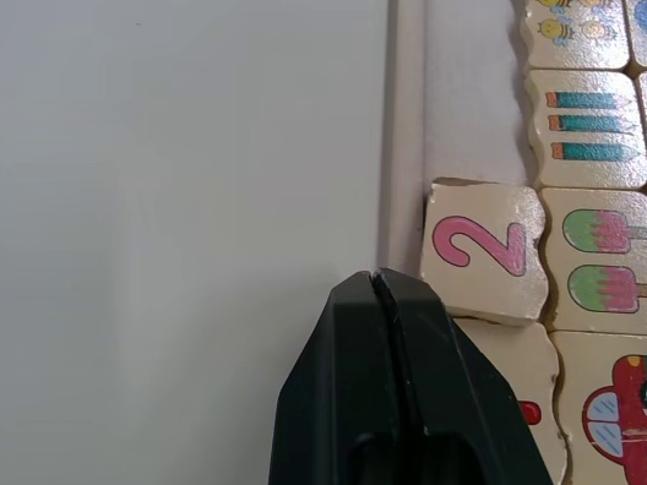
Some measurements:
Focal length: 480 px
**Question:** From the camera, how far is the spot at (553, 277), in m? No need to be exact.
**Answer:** 0.11 m

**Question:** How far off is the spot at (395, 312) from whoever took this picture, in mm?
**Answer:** 79 mm

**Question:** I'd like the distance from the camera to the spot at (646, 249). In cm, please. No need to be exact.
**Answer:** 11 cm

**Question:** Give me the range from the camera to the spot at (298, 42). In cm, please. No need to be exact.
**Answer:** 14 cm

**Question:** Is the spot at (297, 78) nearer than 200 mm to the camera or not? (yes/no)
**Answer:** yes

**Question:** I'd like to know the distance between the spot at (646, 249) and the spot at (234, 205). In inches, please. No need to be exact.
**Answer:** 4 in

